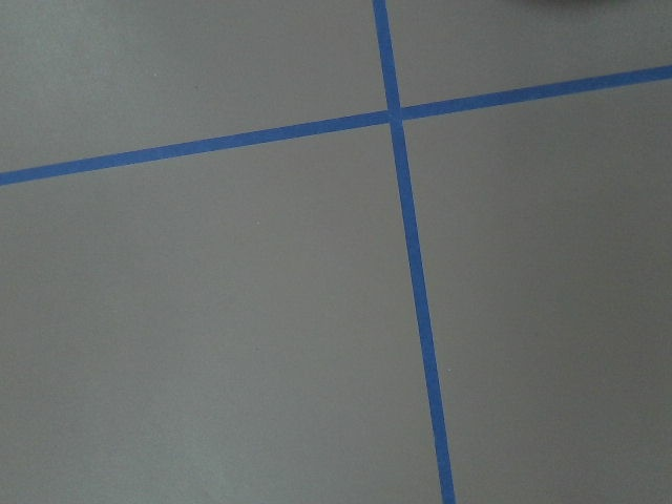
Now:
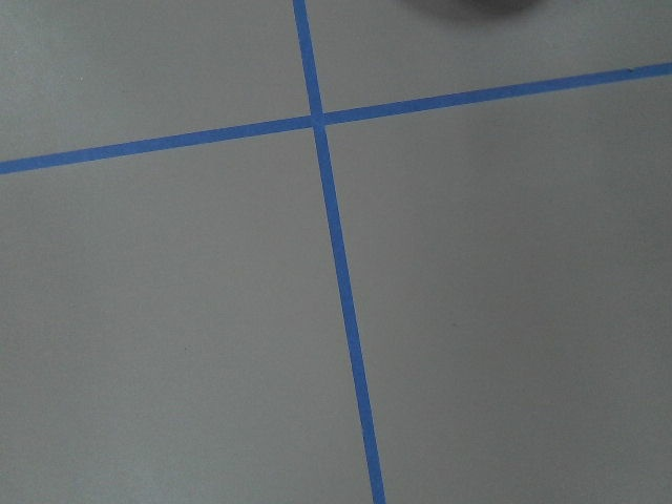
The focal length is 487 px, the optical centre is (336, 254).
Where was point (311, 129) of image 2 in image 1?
[387, 125]
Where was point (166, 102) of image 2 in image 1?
[239, 98]
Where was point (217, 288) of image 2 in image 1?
[289, 288]
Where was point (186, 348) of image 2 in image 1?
[258, 347]
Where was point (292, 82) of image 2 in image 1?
[368, 75]
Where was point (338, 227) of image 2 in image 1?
[414, 228]
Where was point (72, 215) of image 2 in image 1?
[147, 213]
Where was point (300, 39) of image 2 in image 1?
[377, 29]
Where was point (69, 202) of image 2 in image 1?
[144, 200]
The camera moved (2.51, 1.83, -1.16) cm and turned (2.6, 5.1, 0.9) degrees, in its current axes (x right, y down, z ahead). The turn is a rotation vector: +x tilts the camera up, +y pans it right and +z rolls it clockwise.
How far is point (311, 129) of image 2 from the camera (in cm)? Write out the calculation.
In image 1: (387, 125)
Lens distortion: small
With the camera's turn undone = (387, 125) rotated by (-2.6, -5.1, -0.9) degrees = (341, 149)
Disparity in x = 341 - 311 = 30 px
Pixels from centre = 341 - 336 = 5 px
Depth = (focal length * move right - pixels from centre * move ahead) / disparity = (487 * 2.51 - 5 * (-1.16)) / 30 = (1222.37 - (-5.8)) / 30 = 1228.17 / 30 = 40.9 cm
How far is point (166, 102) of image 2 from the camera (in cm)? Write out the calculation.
In image 1: (239, 98)
Lens distortion: small
With the camera's turn undone = (239, 98) rotated by (-2.6, -5.1, -0.9) degrees = (192, 121)
Disparity in x = 192 - 166 = 26 px
Pixels from centre = 192 - 336 = -144 px
Depth = (focal length * move right - pixels from centre * move ahead) / disparity = (487 * 2.51 - (-144) * (-1.16)) / 26 = (1222.37 - 167.04) / 26 = 1055.33 / 26 = 40.6 cm
